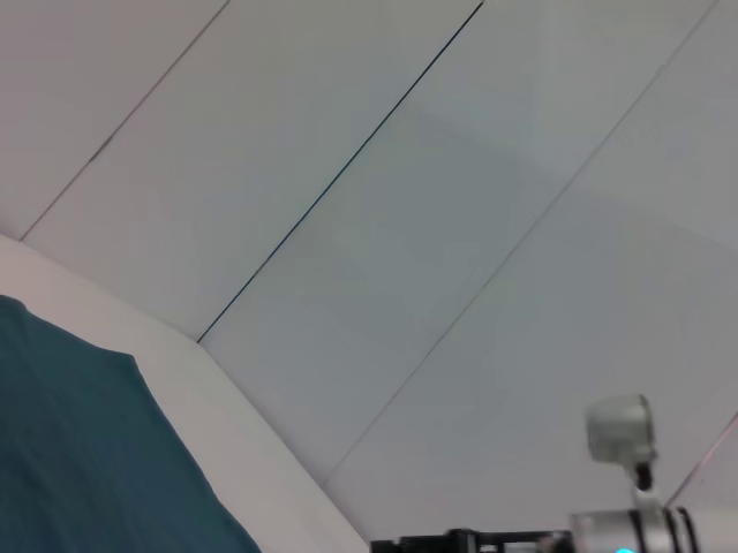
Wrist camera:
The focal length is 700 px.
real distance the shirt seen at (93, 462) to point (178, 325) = 65.3 centimetres
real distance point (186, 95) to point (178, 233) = 21.9 centimetres
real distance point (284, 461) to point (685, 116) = 74.5 centimetres
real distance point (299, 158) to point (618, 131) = 50.5 centimetres
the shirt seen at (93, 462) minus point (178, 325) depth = -64.2 centimetres
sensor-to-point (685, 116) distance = 99.4 centimetres
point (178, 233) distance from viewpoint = 111.5 centimetres
